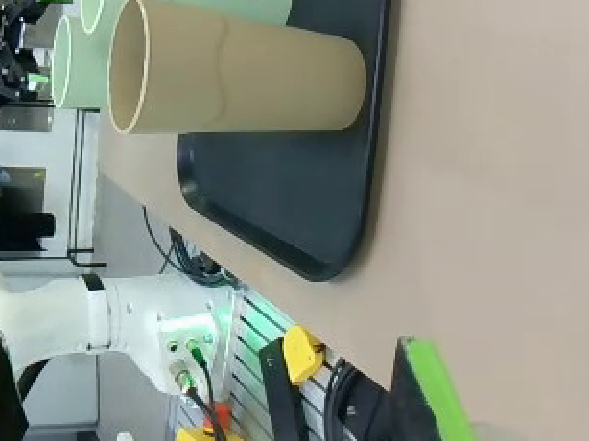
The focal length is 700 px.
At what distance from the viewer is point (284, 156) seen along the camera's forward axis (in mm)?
559

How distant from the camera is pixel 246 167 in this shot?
62.0 centimetres

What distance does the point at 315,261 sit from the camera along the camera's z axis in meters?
0.51

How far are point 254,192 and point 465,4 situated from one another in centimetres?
28.1

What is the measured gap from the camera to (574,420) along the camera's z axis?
0.32 meters

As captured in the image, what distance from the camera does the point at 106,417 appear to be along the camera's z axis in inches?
182.30

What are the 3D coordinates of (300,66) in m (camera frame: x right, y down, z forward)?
(0.005, -0.096, 0.430)

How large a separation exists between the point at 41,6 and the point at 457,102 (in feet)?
1.79

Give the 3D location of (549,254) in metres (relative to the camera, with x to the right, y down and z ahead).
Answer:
(0.128, 0.018, 0.332)

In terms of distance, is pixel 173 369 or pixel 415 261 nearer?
pixel 415 261

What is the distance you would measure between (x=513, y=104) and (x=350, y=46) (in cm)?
14.5

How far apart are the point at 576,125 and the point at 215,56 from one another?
0.671 feet

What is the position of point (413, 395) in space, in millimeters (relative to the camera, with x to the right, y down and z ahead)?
(24, 34, 131)

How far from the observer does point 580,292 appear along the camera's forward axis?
0.32 meters

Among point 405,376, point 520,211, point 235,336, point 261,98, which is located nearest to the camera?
point 405,376

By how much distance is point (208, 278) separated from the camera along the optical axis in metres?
0.98

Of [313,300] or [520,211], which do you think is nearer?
[520,211]

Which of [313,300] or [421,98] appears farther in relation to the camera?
[313,300]

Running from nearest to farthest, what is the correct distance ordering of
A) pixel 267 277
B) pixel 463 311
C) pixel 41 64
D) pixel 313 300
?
pixel 463 311 < pixel 313 300 < pixel 267 277 < pixel 41 64

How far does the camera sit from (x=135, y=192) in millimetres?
904

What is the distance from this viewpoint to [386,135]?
447 mm

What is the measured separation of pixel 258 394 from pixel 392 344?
0.49 metres

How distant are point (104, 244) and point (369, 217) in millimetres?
3968
